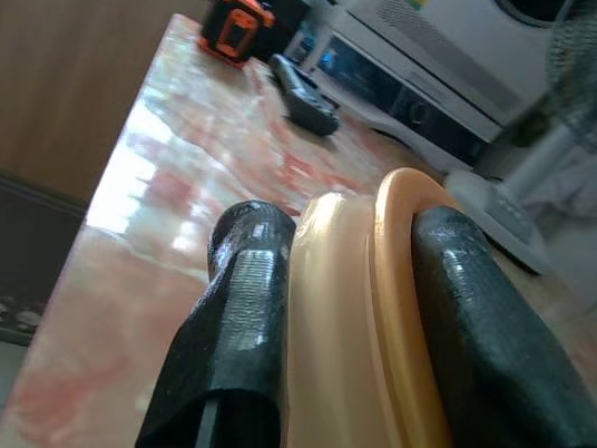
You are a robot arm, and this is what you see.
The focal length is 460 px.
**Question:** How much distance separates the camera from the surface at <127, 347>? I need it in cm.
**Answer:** 20.3

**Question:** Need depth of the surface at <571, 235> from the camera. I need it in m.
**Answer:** 0.933

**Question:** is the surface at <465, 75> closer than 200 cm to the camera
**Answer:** Yes

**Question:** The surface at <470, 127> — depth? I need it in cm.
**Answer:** 110.6

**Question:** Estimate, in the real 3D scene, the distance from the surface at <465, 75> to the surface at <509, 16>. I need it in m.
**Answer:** 0.153

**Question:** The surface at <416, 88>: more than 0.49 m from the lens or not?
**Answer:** Yes

